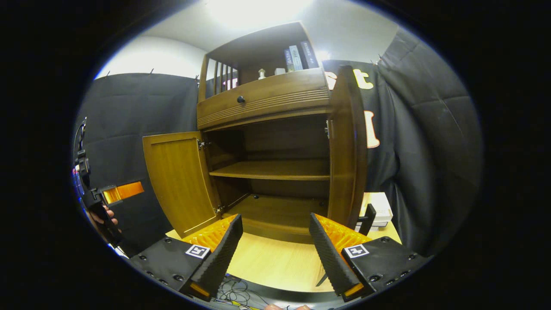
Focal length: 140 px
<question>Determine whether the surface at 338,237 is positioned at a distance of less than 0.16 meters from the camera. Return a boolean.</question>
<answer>true</answer>
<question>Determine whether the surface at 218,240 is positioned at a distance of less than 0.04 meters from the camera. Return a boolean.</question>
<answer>false</answer>
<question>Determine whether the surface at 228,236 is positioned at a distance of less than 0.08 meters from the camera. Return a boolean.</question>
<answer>false</answer>
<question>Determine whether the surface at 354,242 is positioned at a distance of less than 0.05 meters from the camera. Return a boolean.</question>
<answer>false</answer>
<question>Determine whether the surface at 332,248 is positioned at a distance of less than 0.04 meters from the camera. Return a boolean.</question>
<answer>false</answer>
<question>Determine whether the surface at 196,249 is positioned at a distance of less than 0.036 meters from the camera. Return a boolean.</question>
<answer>false</answer>
